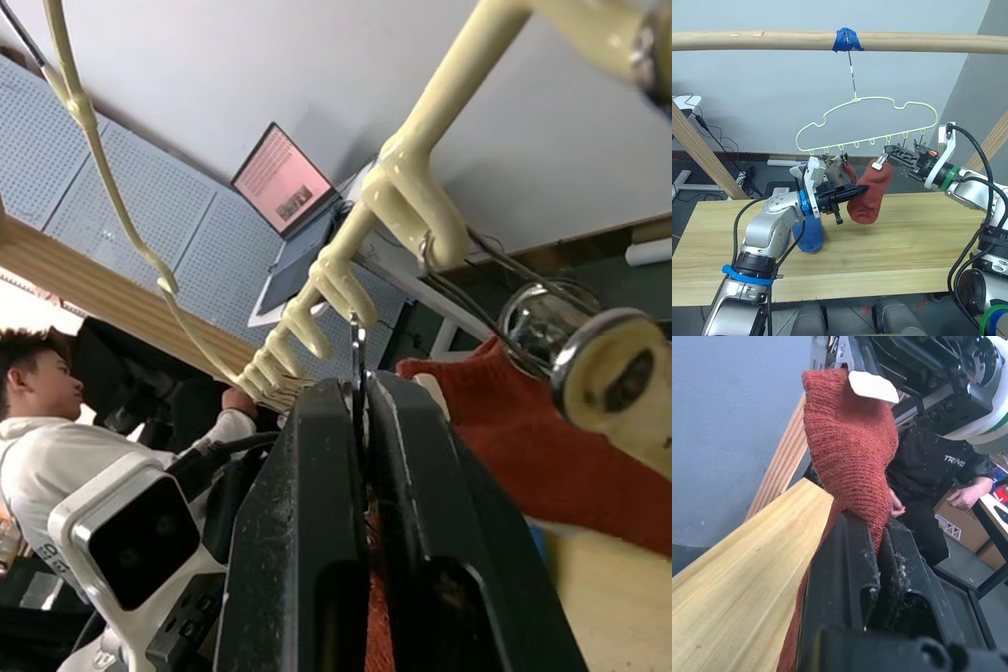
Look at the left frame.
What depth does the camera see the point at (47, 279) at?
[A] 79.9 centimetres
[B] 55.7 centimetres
[B] 55.7 centimetres
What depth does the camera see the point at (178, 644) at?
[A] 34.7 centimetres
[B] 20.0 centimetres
[B] 20.0 centimetres
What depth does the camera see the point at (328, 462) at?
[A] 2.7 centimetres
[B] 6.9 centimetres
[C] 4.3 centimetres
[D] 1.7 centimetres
[B] 6.9 centimetres
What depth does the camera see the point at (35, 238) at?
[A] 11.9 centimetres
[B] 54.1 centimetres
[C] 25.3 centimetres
[B] 54.1 centimetres
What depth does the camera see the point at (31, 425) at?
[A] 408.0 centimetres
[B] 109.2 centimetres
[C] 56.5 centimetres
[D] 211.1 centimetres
[B] 109.2 centimetres
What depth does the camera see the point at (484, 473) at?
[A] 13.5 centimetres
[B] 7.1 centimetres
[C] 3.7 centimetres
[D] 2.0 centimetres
[B] 7.1 centimetres
